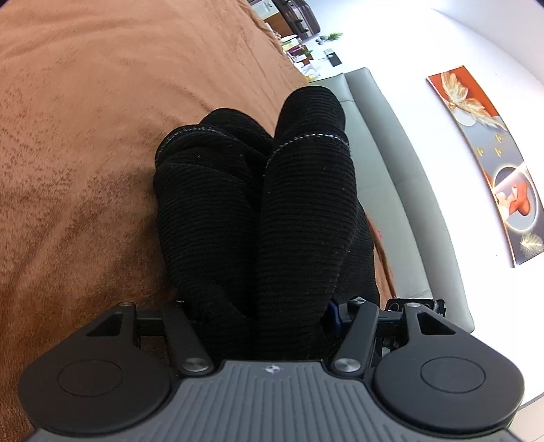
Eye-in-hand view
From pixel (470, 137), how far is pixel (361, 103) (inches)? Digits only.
29.5
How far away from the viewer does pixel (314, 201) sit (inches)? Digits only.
4.0
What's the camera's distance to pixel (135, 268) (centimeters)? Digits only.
13.8
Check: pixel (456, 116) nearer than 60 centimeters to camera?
no
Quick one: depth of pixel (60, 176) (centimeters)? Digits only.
10.6
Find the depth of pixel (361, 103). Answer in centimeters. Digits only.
142.8
